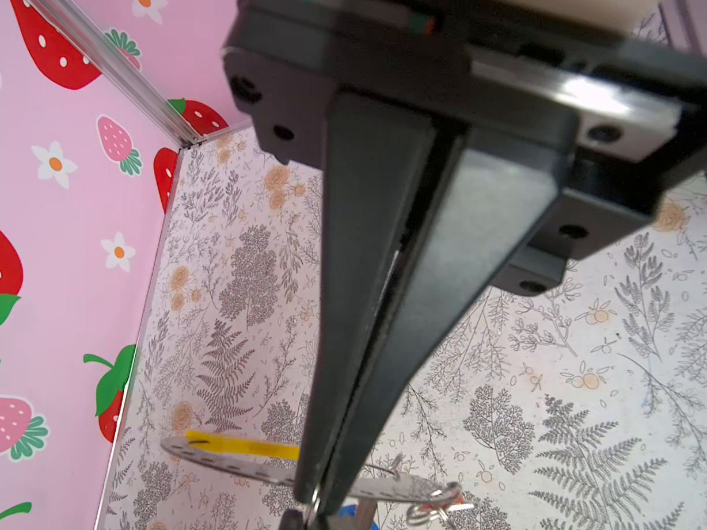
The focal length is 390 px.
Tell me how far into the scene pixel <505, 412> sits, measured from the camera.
37.7 cm
